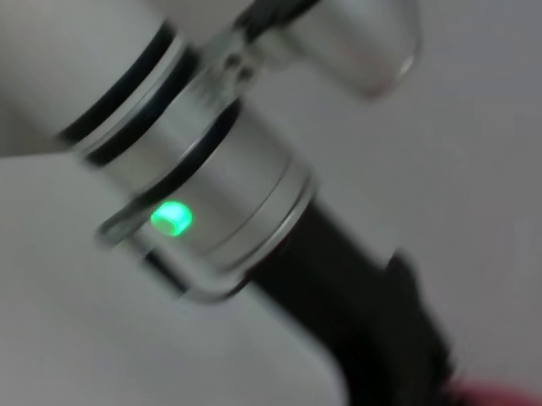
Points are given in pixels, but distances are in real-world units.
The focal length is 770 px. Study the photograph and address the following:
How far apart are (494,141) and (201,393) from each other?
27.3 cm

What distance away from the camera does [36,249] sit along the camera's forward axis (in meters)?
0.616

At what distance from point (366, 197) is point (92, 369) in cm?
26.5

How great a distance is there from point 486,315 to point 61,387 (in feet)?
1.023

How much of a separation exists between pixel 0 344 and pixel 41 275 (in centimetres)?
7.8

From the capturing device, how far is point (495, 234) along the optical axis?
576 millimetres

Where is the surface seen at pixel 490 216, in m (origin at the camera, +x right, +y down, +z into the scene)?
(0.163, 0.010, 0.575)

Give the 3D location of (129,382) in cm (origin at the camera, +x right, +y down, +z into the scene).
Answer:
(-9.4, 11.9, 51.8)

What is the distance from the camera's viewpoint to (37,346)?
53.0 centimetres

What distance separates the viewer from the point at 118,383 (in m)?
0.515

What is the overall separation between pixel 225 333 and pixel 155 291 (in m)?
0.067

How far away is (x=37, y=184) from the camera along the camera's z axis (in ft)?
2.277

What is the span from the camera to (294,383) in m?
0.546

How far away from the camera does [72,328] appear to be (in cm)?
55.0

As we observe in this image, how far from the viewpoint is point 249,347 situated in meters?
0.566

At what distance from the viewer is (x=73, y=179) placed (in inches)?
28.00

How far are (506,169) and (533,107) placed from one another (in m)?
0.049

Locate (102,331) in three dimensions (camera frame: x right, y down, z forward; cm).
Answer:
(-11.9, 9.1, 55.2)
